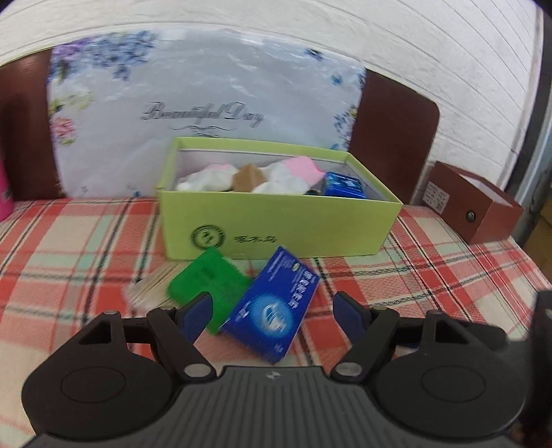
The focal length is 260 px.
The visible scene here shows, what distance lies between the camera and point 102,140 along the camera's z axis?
11.59 inches

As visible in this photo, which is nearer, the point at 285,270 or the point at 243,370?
the point at 243,370

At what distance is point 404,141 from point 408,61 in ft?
0.530

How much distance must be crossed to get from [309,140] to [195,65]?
0.209 m

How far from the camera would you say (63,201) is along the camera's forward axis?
0.310 metres

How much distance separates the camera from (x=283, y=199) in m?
0.245

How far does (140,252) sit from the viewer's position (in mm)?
265

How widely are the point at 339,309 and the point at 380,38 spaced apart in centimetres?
44.2

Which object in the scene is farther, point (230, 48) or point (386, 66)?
point (386, 66)

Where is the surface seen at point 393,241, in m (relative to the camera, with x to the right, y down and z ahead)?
(0.192, 0.012, 0.377)

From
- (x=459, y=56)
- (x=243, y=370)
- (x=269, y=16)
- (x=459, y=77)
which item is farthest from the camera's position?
(x=459, y=77)

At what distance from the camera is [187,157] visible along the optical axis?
0.348 metres

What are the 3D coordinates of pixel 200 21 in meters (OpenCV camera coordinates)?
(-0.100, -0.294, 0.254)

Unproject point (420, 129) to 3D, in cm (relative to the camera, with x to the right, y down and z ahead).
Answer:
(29.0, -20.7, 41.6)

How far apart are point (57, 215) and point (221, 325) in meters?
0.307

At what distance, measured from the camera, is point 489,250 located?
430mm

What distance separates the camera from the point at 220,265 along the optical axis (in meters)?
0.237

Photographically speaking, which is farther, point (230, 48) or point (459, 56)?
point (459, 56)

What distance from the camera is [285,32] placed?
29.2cm

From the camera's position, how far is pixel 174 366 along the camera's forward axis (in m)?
0.060

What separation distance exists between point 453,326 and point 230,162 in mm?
352

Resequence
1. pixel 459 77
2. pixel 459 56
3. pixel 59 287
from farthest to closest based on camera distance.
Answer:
1. pixel 459 77
2. pixel 459 56
3. pixel 59 287

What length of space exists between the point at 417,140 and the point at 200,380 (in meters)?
0.532
